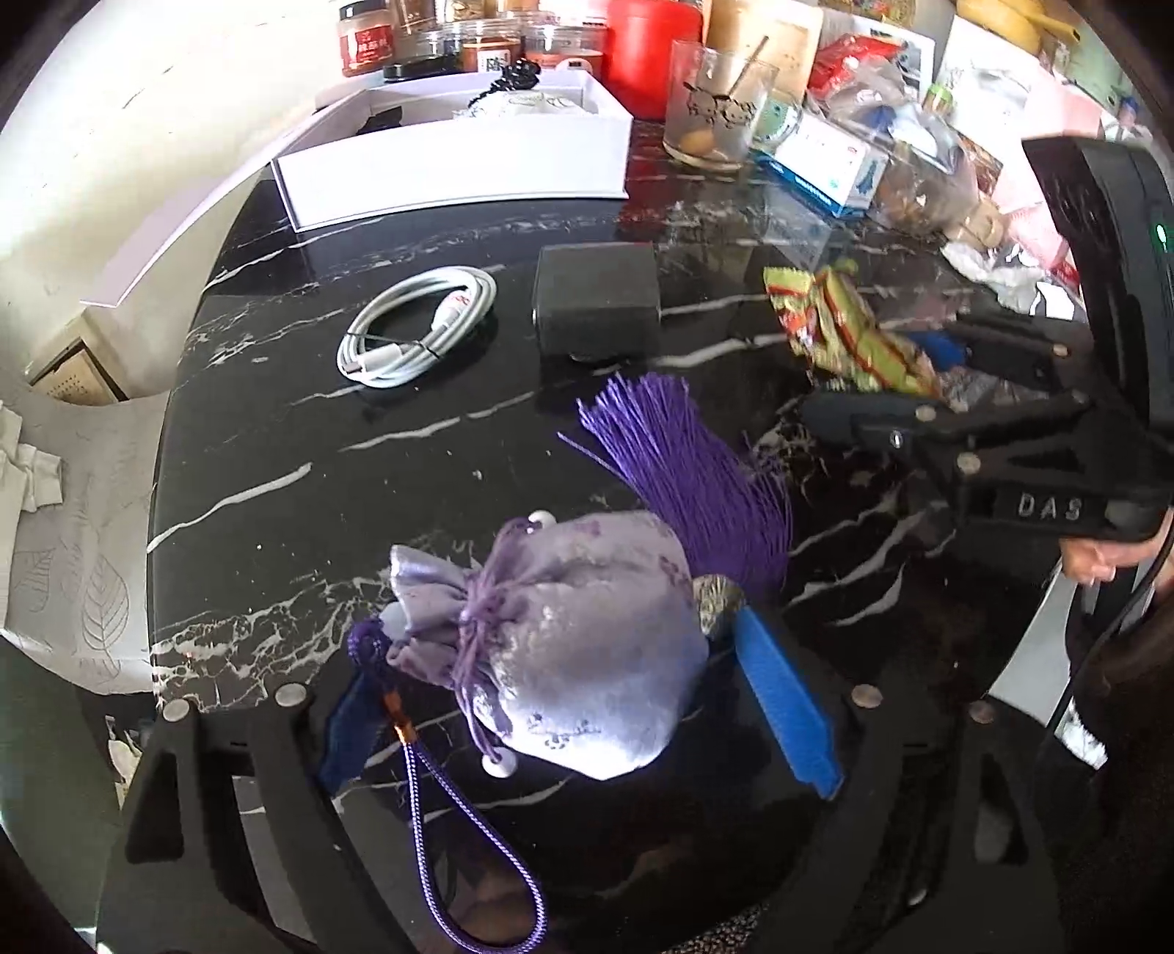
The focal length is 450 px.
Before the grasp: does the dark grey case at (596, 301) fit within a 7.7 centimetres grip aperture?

yes

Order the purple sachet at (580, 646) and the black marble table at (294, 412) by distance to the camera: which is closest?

the purple sachet

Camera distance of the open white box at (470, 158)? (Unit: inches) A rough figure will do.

9 inches

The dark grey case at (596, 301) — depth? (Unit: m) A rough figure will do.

0.15 metres

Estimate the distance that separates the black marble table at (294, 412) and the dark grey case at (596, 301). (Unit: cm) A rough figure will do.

13 centimetres

